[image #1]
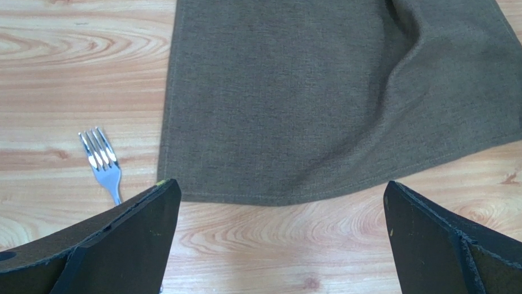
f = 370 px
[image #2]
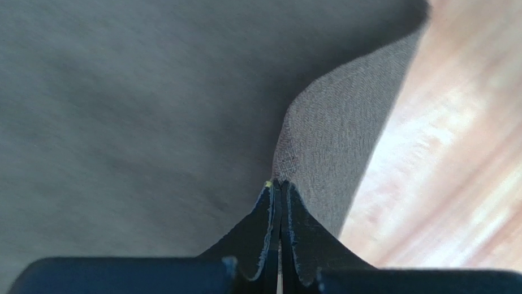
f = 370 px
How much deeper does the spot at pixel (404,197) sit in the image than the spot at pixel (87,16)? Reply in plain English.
by 5.4 cm
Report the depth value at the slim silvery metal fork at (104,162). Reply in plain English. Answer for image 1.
36.3 cm, roughly.
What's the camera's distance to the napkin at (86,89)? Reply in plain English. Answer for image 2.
It's roughly 23.3 cm from the lens.
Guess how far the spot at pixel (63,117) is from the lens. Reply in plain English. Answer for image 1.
Maybe 36.8 cm.
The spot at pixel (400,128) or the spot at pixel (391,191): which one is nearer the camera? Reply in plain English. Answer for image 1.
the spot at pixel (391,191)
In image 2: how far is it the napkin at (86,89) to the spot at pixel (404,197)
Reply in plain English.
Roughly 23.7 cm in a straight line.
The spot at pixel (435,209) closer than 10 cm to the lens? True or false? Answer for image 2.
False
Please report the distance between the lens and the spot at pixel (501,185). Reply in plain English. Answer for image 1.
Depth: 40.6 cm.
